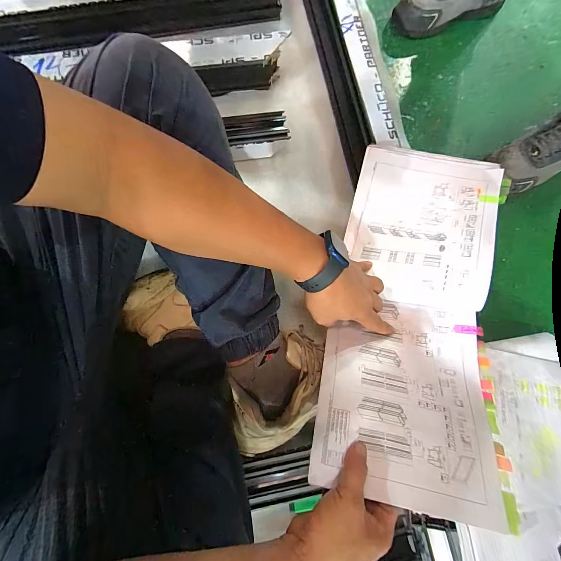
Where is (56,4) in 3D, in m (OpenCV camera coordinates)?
(-0.412, -0.506, 0.535)

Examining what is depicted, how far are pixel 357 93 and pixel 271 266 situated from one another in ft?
1.430

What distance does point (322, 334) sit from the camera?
1.670ft

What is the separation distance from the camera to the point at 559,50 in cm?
66.4

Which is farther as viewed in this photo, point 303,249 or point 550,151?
point 550,151

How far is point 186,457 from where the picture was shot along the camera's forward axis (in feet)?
1.159

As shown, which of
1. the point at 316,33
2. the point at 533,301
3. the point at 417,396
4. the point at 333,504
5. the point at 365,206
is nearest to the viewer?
the point at 333,504

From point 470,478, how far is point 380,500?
10.8cm

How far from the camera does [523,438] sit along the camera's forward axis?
432 millimetres

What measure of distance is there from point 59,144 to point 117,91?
0.408 feet

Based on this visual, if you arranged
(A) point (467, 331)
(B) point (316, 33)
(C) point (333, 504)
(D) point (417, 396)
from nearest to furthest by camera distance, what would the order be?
(C) point (333, 504) < (D) point (417, 396) < (A) point (467, 331) < (B) point (316, 33)

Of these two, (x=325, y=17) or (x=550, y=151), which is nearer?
(x=550, y=151)

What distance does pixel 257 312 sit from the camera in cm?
38.4

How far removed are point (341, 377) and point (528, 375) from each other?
33.1 centimetres

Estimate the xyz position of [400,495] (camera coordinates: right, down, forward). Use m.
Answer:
(0.129, 0.231, 0.312)

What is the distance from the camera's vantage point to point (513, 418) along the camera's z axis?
43.5 cm

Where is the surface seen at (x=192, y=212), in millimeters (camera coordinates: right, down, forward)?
(-78, -61, 259)

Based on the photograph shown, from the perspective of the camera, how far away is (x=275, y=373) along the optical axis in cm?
40.0

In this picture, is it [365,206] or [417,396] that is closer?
[417,396]

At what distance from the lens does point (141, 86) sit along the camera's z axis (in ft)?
0.931

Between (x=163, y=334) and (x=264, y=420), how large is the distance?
7.69 inches

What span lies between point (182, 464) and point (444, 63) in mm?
887

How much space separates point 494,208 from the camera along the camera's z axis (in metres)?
0.444
